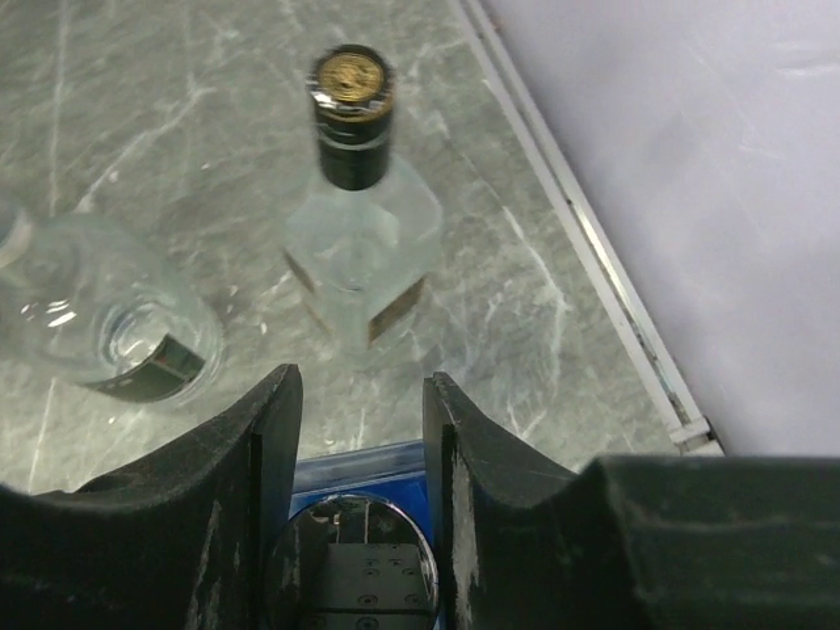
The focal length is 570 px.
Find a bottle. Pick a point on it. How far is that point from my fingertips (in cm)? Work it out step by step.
Where the fingertips would meet: pixel (364, 384), depth ≈ 14.9 cm
Bottle: pixel (108, 320), depth ≈ 29.2 cm
Forward = object depth − fingertip depth = 29.2 − 14.9 = 14.3 cm
Right of the fingertips ≈ -13.8 cm
Down from the fingertips ≈ -1.4 cm
Total distance = √(forward² + right² + down²) = √(14.3² + (-13.8)² + (-1.4)²) = 19.9 cm
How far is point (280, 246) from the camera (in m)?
0.464
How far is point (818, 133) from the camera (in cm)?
30.2
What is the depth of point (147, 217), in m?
0.467
